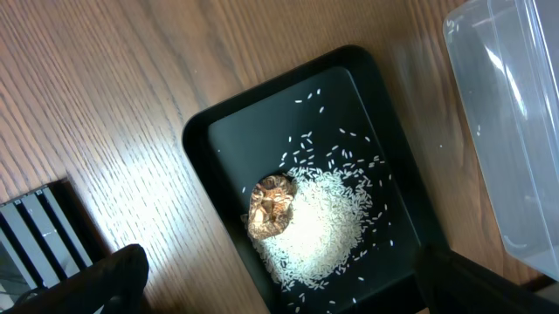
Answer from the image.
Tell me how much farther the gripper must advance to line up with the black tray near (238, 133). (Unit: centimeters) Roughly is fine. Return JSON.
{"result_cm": 20}

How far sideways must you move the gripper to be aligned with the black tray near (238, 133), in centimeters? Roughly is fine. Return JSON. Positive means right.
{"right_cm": -4}

